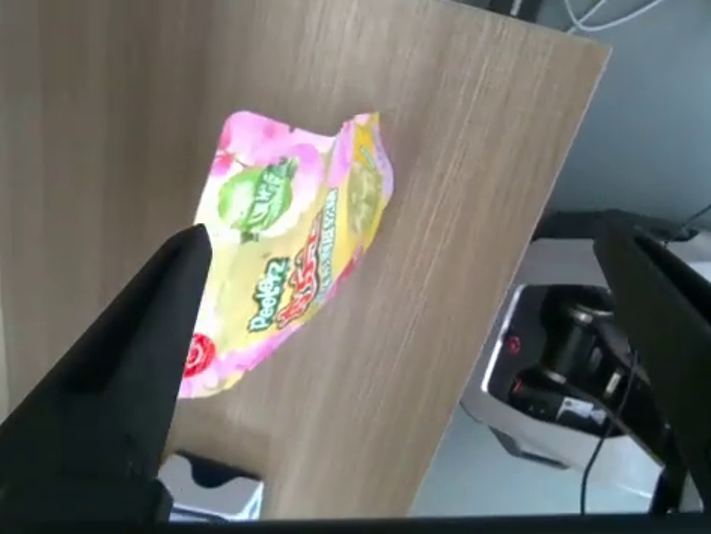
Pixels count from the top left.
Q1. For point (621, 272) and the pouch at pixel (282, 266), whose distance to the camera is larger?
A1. pouch at pixel (282, 266)

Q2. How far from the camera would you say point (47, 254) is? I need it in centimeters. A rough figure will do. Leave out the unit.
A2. 47

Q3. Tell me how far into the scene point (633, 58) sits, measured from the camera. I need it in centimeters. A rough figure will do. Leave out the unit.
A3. 99

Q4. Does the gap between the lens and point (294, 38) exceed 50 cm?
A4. No

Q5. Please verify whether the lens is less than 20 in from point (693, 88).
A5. No

